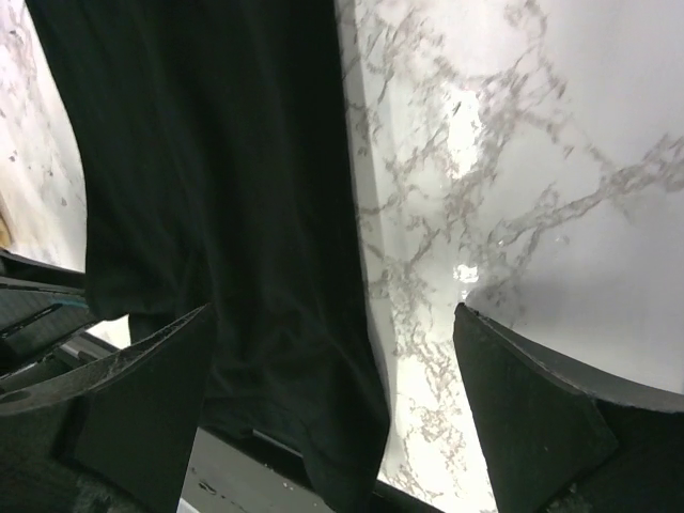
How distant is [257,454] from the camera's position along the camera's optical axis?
0.957 feet

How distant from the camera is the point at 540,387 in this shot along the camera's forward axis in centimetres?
8.5

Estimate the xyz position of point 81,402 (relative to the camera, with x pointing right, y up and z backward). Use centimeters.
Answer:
(-4.4, -2.5, -7.1)

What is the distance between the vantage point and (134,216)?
0.262m

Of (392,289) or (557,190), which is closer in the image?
(557,190)

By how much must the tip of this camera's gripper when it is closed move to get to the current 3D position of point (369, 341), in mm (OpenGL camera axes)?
(15, -16, -36)

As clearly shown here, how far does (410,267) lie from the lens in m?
0.159

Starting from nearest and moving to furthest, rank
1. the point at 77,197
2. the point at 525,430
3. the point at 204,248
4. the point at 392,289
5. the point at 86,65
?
the point at 525,430 → the point at 392,289 → the point at 204,248 → the point at 86,65 → the point at 77,197

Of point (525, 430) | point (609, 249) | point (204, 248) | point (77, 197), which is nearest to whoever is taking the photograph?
point (525, 430)

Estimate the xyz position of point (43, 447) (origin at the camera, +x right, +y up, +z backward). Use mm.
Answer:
(-44, -28, -62)

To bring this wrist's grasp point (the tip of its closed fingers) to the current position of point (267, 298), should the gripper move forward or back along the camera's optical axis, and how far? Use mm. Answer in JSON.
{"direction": "forward", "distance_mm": 50}

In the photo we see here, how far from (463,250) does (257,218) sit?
9.5 centimetres

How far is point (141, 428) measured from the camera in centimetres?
9.2

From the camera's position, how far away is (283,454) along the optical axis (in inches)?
10.94

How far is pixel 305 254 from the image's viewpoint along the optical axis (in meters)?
0.175

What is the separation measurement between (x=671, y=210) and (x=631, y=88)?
0.032 meters

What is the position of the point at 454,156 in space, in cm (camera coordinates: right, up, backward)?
(3.7, 3.3, -13.5)

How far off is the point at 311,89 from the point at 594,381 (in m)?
0.126

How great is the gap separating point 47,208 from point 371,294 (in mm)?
348

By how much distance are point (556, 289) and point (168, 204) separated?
20.0 centimetres

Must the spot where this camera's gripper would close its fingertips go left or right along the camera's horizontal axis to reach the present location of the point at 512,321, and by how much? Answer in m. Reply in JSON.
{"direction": "right", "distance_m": 0.061}

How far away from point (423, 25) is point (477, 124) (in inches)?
1.35

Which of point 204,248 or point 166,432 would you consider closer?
point 166,432

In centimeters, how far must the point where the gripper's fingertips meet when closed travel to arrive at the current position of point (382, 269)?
3.1

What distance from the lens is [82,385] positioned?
3.13 inches

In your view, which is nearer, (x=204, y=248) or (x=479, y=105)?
(x=479, y=105)

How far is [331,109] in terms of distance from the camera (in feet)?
0.501
